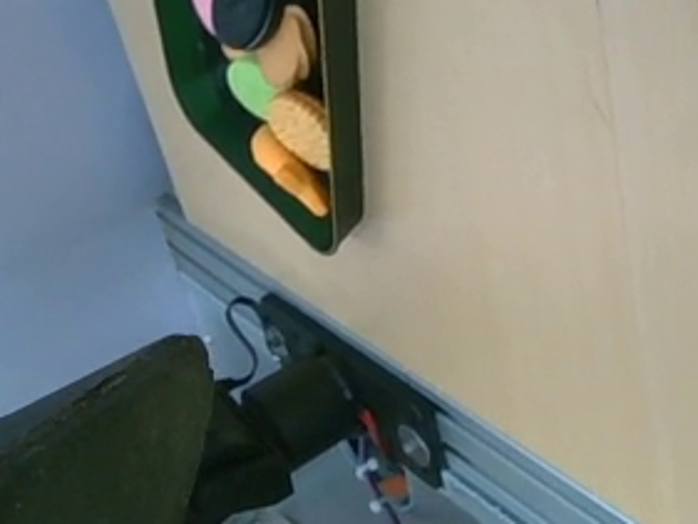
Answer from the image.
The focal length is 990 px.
Does pixel column 289, row 346 lie farther from the camera than pixel column 510, row 338?

yep

Tell me the distance between the camera and pixel column 271, row 453. Use cm.

60.8

For my depth test, please say which of pixel column 227, row 36 and pixel column 160, row 187 is the farther object.

pixel column 160, row 187

Pixel column 570, row 338 is how far from the camera in cm?

41.9

Checking: how far is pixel column 1, row 165 from my camera right now in cm?

79.6

So how far is pixel column 289, row 346 from pixel column 1, row 165 in cm?

26.8

